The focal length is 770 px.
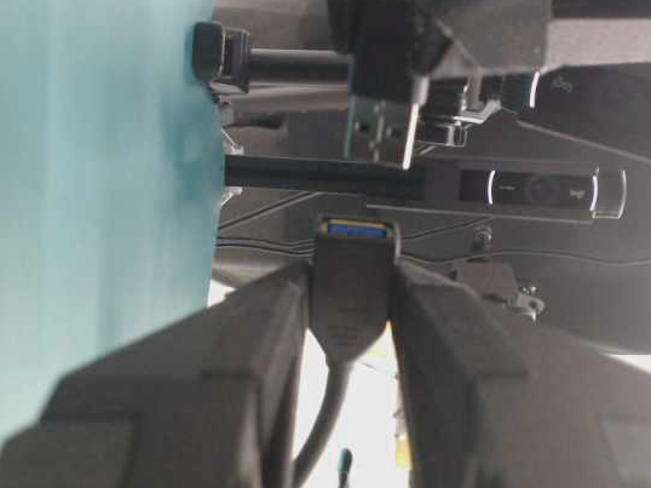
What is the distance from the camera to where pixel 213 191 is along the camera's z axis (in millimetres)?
570

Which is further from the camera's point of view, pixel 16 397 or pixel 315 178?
pixel 315 178

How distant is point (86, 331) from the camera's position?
1.313 ft

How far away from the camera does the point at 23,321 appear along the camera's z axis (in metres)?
0.343

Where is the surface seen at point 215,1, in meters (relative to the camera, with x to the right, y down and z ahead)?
(-0.078, -0.172, 0.542)

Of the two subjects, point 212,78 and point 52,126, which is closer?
point 52,126

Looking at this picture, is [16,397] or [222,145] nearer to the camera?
[16,397]

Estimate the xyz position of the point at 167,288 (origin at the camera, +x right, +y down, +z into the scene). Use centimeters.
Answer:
(-10.3, 2.9, 50.2)

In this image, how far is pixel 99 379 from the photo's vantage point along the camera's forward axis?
8.2cm

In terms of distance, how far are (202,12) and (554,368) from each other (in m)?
0.474

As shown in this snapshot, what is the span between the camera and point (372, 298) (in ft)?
0.520

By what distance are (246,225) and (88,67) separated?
0.889ft

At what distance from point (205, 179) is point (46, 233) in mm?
206

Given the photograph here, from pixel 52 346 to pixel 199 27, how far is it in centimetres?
24.4

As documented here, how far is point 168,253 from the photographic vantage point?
0.496m

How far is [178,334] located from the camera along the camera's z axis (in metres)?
0.095

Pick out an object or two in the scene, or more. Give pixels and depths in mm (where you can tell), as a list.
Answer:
- plug [378,131]
- black socket [355,264]: 158 mm

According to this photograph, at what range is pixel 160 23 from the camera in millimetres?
451
